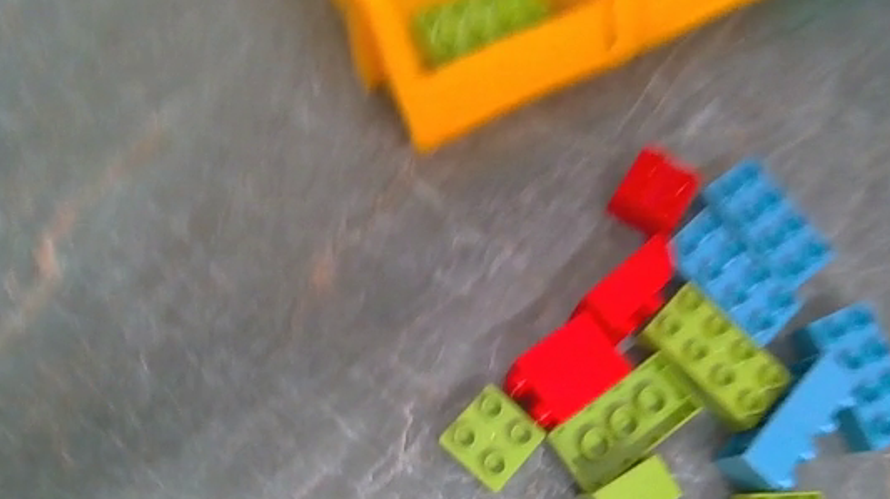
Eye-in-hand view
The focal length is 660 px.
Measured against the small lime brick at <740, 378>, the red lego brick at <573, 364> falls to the left in the image.
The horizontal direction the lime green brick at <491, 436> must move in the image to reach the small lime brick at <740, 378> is right.
